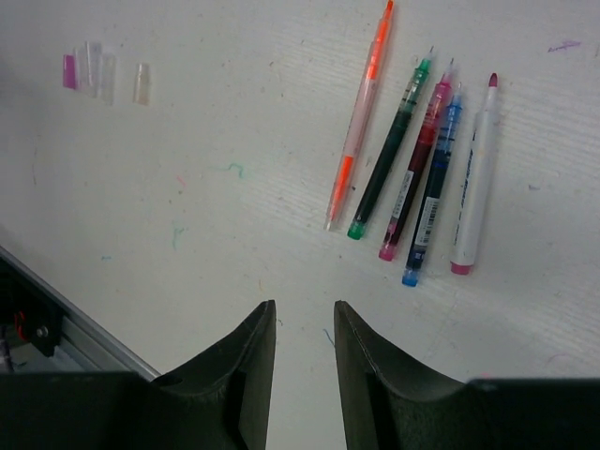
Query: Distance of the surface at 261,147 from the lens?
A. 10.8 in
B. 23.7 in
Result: A
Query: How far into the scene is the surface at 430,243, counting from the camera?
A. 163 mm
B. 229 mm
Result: B
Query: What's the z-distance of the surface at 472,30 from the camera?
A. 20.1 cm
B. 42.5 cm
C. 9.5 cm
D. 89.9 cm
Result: A
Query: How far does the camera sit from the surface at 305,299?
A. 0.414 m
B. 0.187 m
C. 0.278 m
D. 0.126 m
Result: C
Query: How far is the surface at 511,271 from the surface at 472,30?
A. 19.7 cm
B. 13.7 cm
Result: B
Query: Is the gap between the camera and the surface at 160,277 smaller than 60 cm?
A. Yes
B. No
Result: A
